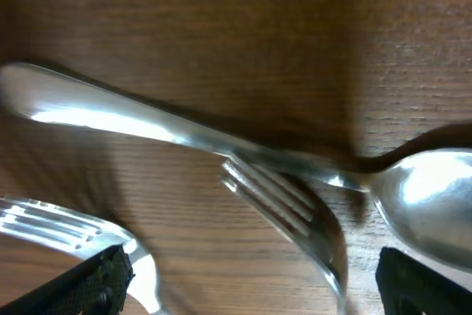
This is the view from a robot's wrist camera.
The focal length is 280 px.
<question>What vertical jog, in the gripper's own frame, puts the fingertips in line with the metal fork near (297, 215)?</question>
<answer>up: 1 centimeter</answer>
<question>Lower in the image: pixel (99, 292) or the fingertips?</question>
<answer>pixel (99, 292)</answer>
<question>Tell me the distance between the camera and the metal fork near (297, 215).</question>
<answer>roughly 10 centimeters</answer>
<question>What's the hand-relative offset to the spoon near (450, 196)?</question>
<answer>right: 7 centimeters, up: 2 centimeters, forward: 1 centimeter</answer>
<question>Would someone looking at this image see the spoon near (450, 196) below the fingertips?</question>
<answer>no</answer>
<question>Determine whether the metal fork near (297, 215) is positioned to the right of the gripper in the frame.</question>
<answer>yes</answer>
